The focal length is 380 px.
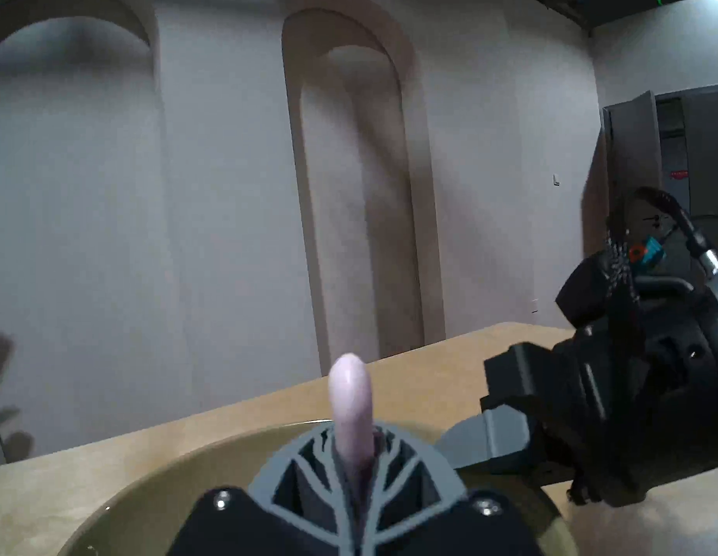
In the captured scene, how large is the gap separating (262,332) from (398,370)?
1.215 m

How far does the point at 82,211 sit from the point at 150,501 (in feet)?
5.389

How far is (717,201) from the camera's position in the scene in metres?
2.951

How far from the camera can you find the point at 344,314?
215.4 cm

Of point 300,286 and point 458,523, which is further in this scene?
point 300,286

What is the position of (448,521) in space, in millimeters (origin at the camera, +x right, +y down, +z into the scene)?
(18, 48, 68)

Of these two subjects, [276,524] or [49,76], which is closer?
[276,524]

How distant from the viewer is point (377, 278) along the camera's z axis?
2.284m

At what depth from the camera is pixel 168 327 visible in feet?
5.292

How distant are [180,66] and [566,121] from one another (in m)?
3.266

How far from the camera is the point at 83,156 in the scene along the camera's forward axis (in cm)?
143.8

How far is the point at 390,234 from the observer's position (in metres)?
2.347

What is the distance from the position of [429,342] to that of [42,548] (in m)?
2.345

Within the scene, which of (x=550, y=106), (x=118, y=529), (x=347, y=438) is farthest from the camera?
(x=550, y=106)

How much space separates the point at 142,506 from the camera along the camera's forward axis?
194mm

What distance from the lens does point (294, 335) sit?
5.938 ft

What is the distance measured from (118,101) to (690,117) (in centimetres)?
445.2

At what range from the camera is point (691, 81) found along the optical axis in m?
2.978

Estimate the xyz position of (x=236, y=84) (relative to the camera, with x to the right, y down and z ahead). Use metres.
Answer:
(-0.527, -0.841, 1.623)

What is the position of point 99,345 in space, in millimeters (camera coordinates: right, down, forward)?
(-1083, 266, 1469)

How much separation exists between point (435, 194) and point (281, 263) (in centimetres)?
106.3

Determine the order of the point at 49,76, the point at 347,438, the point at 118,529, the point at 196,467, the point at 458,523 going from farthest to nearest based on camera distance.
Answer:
the point at 49,76 → the point at 196,467 → the point at 118,529 → the point at 347,438 → the point at 458,523
